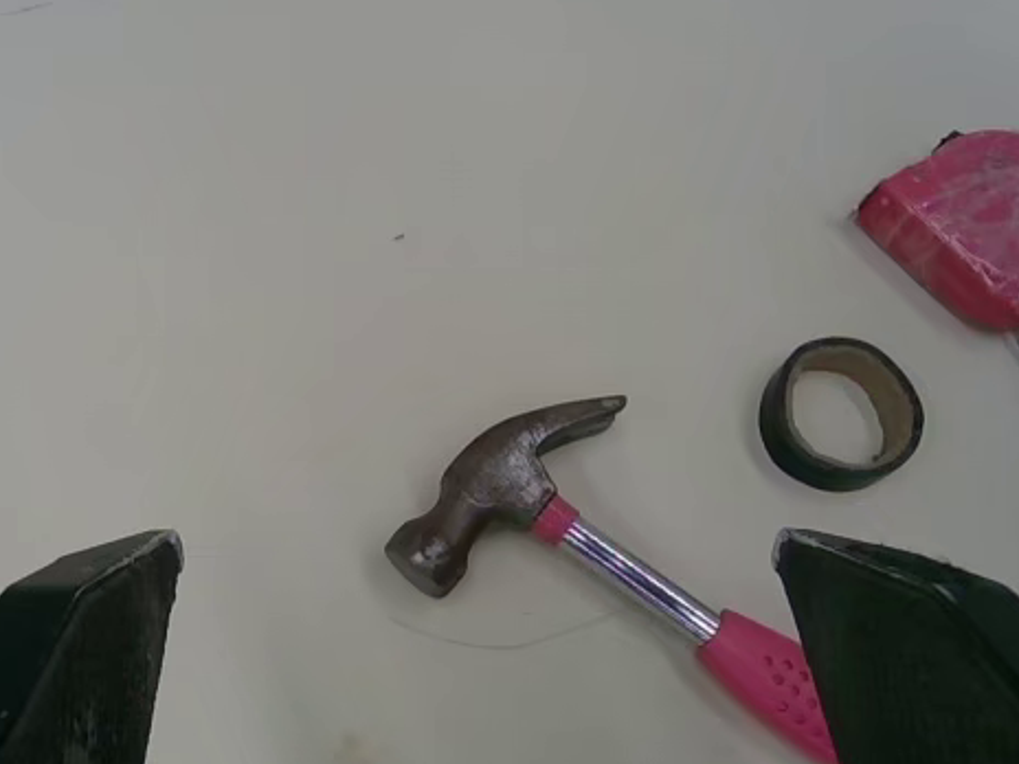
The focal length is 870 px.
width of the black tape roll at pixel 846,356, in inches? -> 1.6 in
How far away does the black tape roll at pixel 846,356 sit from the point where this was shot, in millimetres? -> 246 mm
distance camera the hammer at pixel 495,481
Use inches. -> 8.8 in
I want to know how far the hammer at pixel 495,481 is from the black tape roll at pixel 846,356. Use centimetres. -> 11.2 cm
